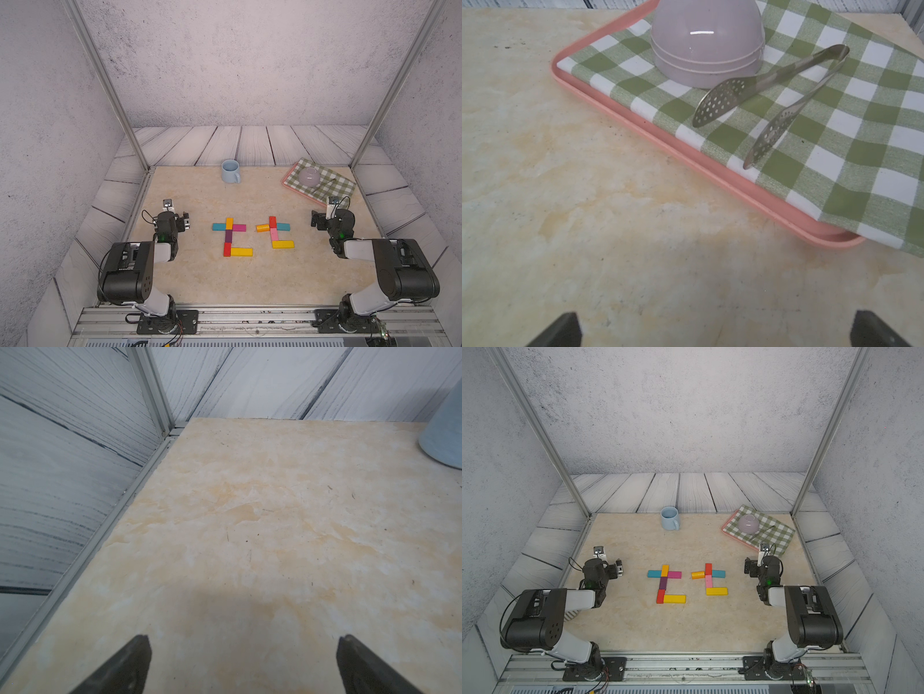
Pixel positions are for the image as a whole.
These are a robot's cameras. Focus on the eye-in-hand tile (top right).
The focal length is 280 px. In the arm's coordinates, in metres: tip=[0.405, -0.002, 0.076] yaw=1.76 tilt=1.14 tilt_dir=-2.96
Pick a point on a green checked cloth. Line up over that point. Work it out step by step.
Green checked cloth: pixel (864, 134)
Spot straight below the gripper: (717, 342)
Error right in the picture ~ 0.108 m
Error up in the picture ~ 0.123 m
Picture right, in the arm's axes = (cos(yaw), sin(yaw)) = (cos(1.76), sin(1.76)) = (-0.188, 0.982)
Picture up, in the arm's axes = (-sin(yaw), cos(yaw)) = (-0.982, -0.188)
Move = error right * picture right + error up * picture up = 0.108 * (-0.188, 0.982) + 0.123 * (-0.982, -0.188) = (-0.141, 0.083) m
Target = tip + move = (0.405, -0.002) + (-0.141, 0.083) = (0.264, 0.081) m
Distance to move = sqrt((-0.141)**2 + 0.083**2) = 0.164 m
Already lined up (within 0.02 m)? 0.164 >= 0.02, so no
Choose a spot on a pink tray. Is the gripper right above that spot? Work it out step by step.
Pink tray: pixel (626, 117)
Spot straight below the gripper: (717, 342)
Error right in the picture ~ -0.078 m
Error up in the picture ~ 0.146 m
Picture right, in the arm's axes = (cos(yaw), sin(yaw)) = (cos(1.76), sin(1.76)) = (-0.188, 0.982)
Picture up, in the arm's axes = (-sin(yaw), cos(yaw)) = (-0.982, -0.188)
Move = error right * picture right + error up * picture up = -0.078 * (-0.188, 0.982) + 0.146 * (-0.982, -0.188) = (-0.129, -0.104) m
Target = tip + move = (0.405, -0.002) + (-0.129, -0.104) = (0.276, -0.106) m
Distance to move = sqrt((-0.129)**2 + (-0.104)**2) = 0.166 m
Lined up (within 0.02 m)? 0.166 >= 0.02, so no
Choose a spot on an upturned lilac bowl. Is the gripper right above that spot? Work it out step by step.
Upturned lilac bowl: pixel (707, 30)
Spot straight below the gripper: (717, 342)
Error right in the picture ~ -0.011 m
Error up in the picture ~ 0.175 m
Picture right, in the arm's axes = (cos(yaw), sin(yaw)) = (cos(1.76), sin(1.76)) = (-0.188, 0.982)
Picture up, in the arm's axes = (-sin(yaw), cos(yaw)) = (-0.982, -0.188)
Move = error right * picture right + error up * picture up = -0.011 * (-0.188, 0.982) + 0.175 * (-0.982, -0.188) = (-0.170, -0.044) m
Target = tip + move = (0.405, -0.002) + (-0.170, -0.044) = (0.235, -0.046) m
Distance to move = sqrt((-0.170)**2 + (-0.044)**2) = 0.176 m
Lined up (within 0.02 m)? 0.176 >= 0.02, so no
